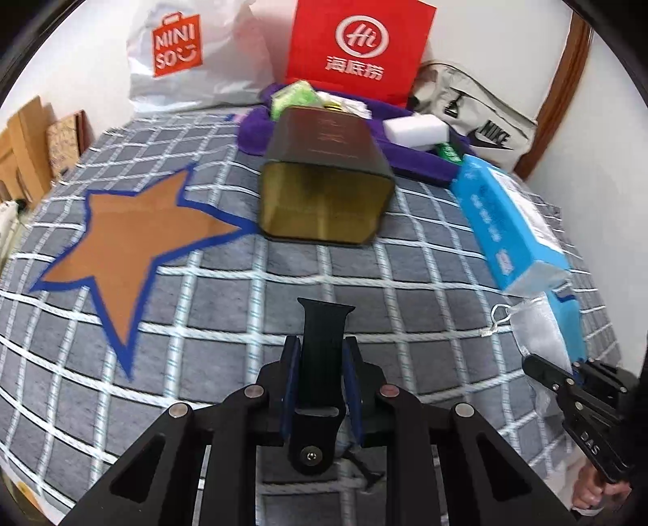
Question: In this image, is the grey bag at (478, 121) over 17 centimetres away from the camera? Yes or no?
Answer: yes

Question: The spot at pixel (460, 174) or the black strap at (324, 336): which one is farther away from the camera?
Answer: the spot at pixel (460, 174)

Question: Between the black strap at (324, 336) and the spot at pixel (460, 174), what's the distance, in centimetres?
Answer: around 25.3 centimetres

Question: How far does the camera sit from the dark green tin at (324, 202), in centimetres?
Answer: around 14.4 centimetres

Question: What's the camera's distance to the spot at pixel (504, 225), in centimetres?
Answer: around 17.8 centimetres

Question: Compute the depth of the blue tissue pack at (506, 227) in camera coordinates. I need it in centimetres.
Answer: around 17.5 centimetres

Question: closer to camera: the purple towel at (421, 162) or the spot at pixel (324, 213)?
Answer: the spot at pixel (324, 213)

